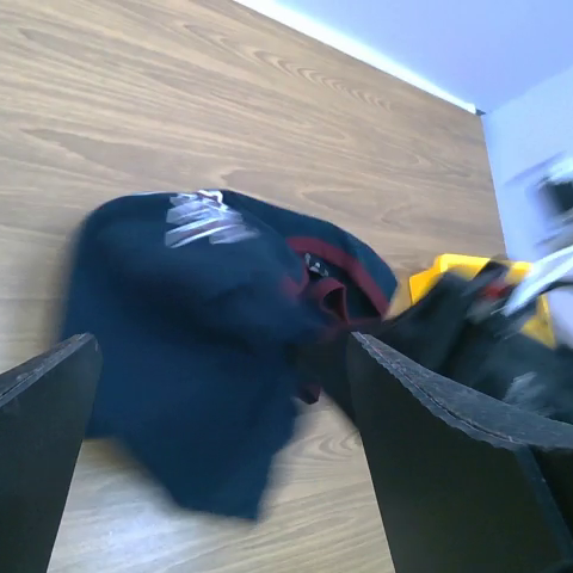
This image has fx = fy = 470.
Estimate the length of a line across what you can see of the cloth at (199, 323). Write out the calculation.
True size ≈ 26.6 cm
Endpoints: (124, 445), (273, 205)
Apparent size = sqrt((273 - 124)^2 + (445 - 205)^2) = 282 px
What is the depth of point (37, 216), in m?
0.37
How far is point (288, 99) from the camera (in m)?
0.56
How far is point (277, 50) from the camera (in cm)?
56.8
